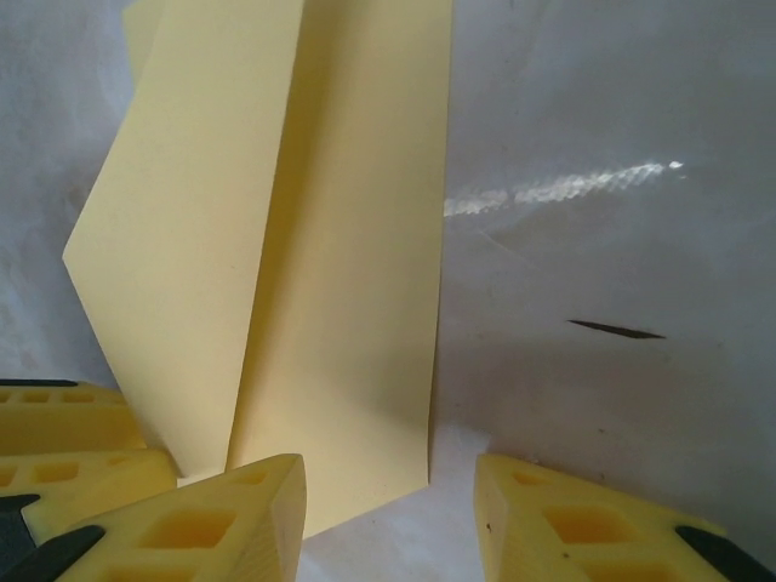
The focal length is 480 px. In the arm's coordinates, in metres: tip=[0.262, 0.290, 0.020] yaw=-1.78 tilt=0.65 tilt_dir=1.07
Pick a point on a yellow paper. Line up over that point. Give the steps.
Yellow paper: pixel (335, 391)
Where the gripper would land: (420, 450)
Offset right in the picture ≈ -0.023 m
Offset up in the picture ≈ 0.007 m
Picture right, in the arm's axes = (cos(yaw), sin(yaw)) = (cos(-1.78), sin(-1.78)) = (-0.208, -0.978)
Picture up, in the arm's axes = (-sin(yaw), cos(yaw)) = (0.978, -0.208)
Move = offset right * picture right + offset up * picture up = -0.023 * (-0.208, -0.978) + 0.007 * (0.978, -0.208) = (0.012, 0.021) m
New position = tip + move = (0.262, 0.290) + (0.012, 0.021) = (0.274, 0.311) m
Length of the move = sqrt(0.012^2 + 0.021^2) = 0.024 m
Lined up to begin with (within 0.02 m)? 0.024 >= 0.02, so no
